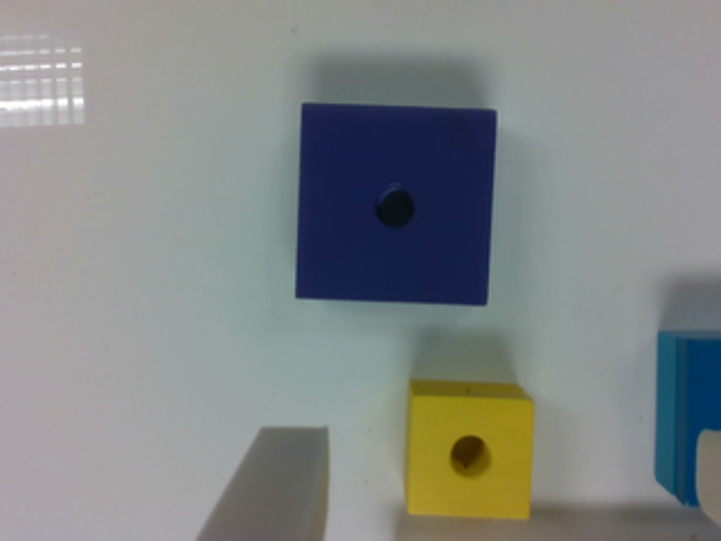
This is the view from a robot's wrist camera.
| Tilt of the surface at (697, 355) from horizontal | 7 degrees |
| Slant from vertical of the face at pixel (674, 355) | 2 degrees |
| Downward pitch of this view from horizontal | 87 degrees |
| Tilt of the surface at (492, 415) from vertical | 89 degrees |
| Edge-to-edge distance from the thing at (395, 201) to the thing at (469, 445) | 37 mm |
